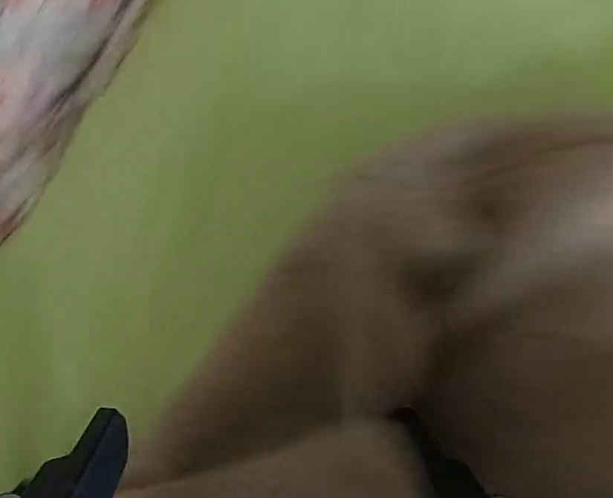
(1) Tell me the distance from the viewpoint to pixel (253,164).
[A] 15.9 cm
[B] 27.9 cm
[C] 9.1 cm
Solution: [A]
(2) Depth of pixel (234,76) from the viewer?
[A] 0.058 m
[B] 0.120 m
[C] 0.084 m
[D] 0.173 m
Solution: [D]
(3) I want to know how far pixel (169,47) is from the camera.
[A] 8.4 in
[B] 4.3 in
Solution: [A]
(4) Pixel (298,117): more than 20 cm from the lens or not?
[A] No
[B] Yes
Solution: [A]
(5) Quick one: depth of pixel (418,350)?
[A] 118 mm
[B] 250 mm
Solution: [A]
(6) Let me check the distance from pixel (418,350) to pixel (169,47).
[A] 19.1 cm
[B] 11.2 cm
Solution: [A]
